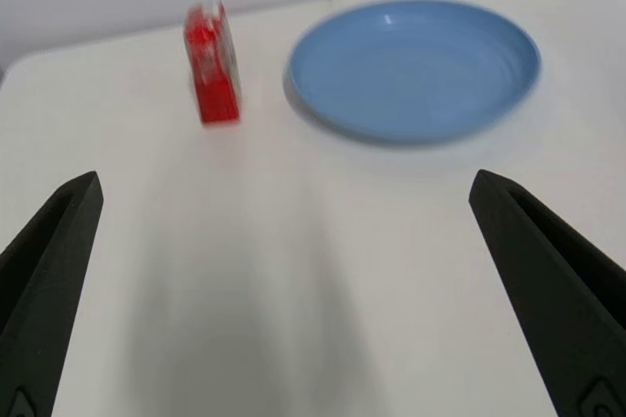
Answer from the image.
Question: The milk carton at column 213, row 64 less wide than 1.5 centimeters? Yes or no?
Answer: no

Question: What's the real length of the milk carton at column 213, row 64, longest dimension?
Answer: close to 9.5 centimeters

